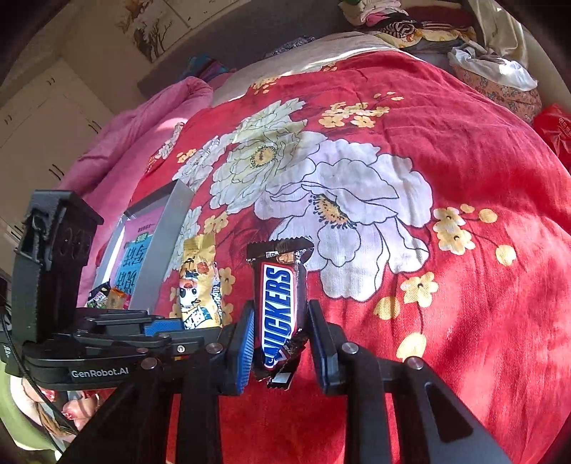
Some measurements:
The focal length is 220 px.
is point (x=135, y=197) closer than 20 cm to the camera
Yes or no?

no

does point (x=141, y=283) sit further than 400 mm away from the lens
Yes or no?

no

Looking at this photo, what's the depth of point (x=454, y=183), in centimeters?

From the viewpoint of this photo, point (x=454, y=183) is 12.2 cm away.

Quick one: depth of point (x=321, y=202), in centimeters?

Along the camera's viewing axis, point (x=321, y=202) is 16.5 cm out.

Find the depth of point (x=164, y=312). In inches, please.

From the lens, point (x=164, y=312) is about 8.3 in away.

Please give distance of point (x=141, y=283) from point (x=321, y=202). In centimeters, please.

The segment joining point (x=141, y=283) and point (x=321, y=202) has a length of 21.9 cm.

